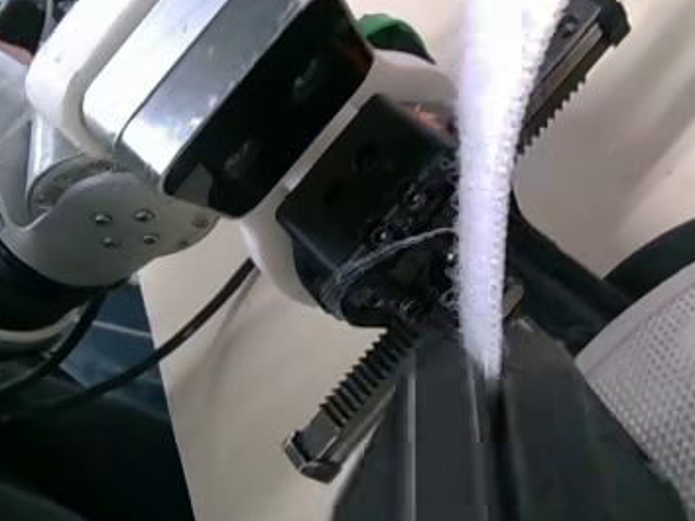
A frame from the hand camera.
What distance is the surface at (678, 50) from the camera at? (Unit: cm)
23.8
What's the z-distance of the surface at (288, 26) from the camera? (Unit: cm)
11.5
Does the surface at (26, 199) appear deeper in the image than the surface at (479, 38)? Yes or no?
Yes
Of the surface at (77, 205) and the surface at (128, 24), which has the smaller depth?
surface at (128, 24)
